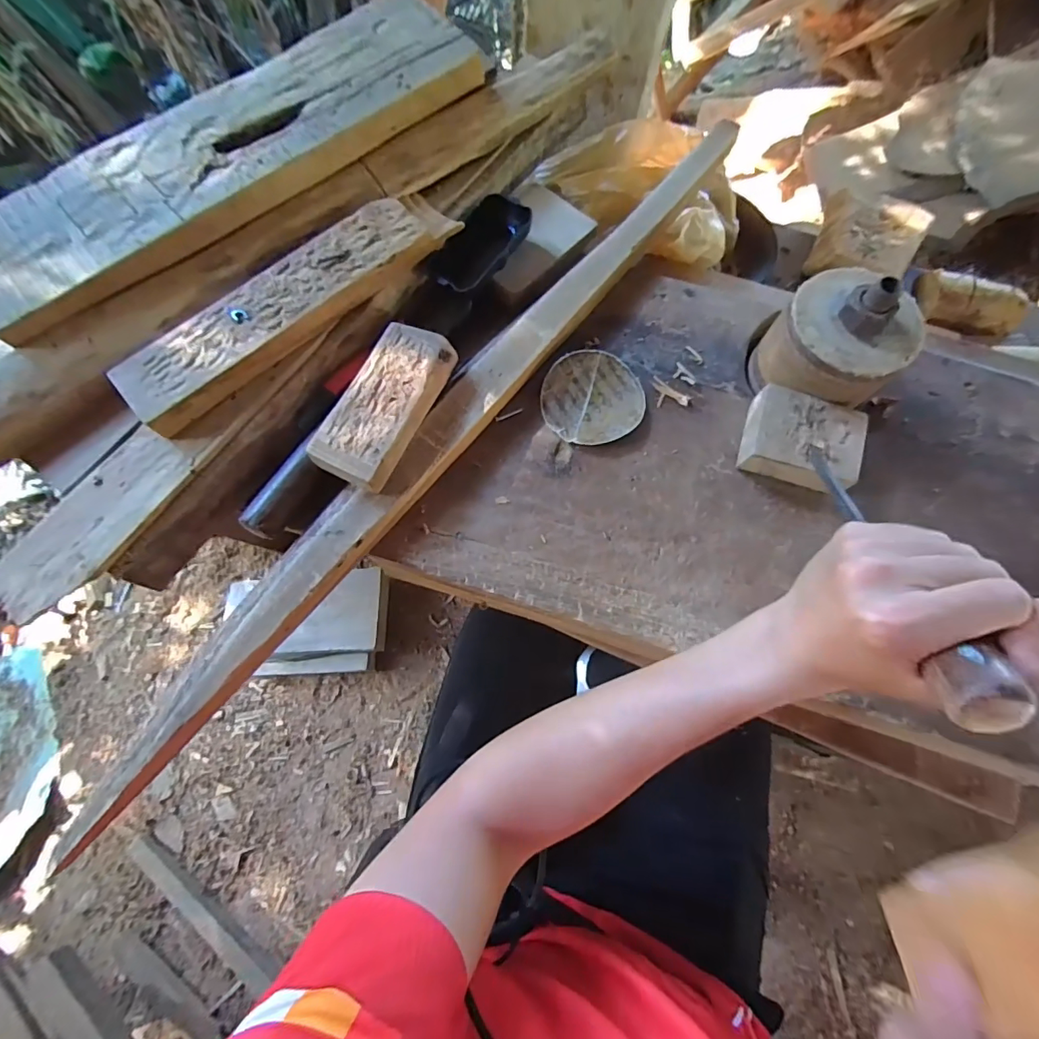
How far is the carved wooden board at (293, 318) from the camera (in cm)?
39.4
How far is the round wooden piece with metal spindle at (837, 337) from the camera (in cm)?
39.4
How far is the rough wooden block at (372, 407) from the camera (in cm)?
38.7
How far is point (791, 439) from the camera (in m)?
0.38
